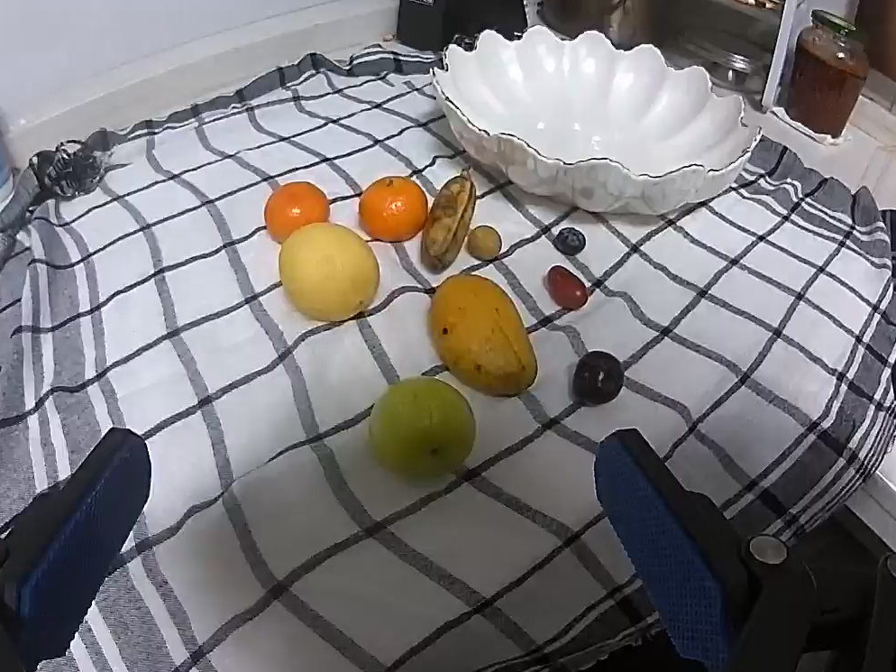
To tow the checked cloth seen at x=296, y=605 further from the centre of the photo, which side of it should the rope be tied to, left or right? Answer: left
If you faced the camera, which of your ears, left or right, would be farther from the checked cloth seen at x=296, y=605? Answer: left
